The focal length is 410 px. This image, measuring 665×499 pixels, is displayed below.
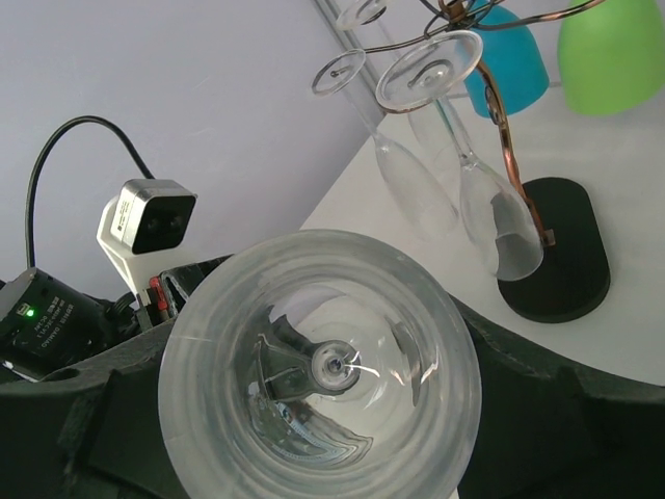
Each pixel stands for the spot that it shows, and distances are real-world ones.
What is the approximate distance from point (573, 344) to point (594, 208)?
0.631 ft

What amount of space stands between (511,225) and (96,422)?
12.99 inches

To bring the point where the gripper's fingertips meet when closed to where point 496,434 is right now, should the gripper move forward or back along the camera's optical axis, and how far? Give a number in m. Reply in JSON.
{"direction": "back", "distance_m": 0.061}

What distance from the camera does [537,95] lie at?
1.448 ft

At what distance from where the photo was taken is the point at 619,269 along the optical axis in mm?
449

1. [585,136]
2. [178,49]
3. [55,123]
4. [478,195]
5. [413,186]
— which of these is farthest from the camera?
[178,49]

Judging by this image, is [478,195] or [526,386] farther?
[478,195]

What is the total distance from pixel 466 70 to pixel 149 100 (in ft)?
2.16

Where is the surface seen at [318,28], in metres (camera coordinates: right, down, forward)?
(-0.039, -0.491, 0.897)

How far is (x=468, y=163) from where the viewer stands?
30.9 cm

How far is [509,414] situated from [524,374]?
11 mm

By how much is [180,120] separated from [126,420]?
783 mm

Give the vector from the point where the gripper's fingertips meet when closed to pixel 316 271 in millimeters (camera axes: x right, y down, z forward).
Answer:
(-3, -12, -57)

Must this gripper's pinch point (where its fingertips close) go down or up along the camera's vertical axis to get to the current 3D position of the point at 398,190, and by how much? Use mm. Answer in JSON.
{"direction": "up", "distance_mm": 76}

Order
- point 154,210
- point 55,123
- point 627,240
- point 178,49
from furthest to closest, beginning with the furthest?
point 178,49 > point 55,123 > point 627,240 > point 154,210

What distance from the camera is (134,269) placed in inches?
9.75

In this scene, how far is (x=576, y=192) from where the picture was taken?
52.2cm

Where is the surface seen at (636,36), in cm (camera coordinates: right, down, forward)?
(24.2, -17.1, 32.4)

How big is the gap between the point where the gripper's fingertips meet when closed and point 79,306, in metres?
0.20

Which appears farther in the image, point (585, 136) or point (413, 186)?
point (585, 136)

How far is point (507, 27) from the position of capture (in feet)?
1.29

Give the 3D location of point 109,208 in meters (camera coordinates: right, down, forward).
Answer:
(-0.142, -0.026, 0.252)

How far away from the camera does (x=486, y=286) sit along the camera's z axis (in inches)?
21.00

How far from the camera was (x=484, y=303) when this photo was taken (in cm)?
51.9

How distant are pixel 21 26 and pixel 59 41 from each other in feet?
0.15

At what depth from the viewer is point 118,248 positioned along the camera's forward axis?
24.9 cm

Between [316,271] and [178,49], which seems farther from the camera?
[178,49]
